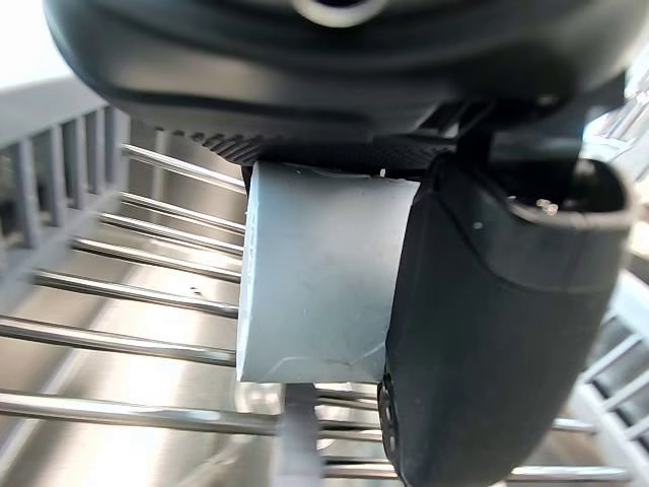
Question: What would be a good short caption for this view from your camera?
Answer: Pale block at the gripper above metal bars

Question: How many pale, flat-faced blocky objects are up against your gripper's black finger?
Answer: There is one.

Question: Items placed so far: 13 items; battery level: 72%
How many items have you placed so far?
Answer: 13 items

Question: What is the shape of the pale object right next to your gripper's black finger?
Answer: Flat-faced and roughly rectangular

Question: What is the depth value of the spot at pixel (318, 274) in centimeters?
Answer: Depth: 7.5 centimetres.

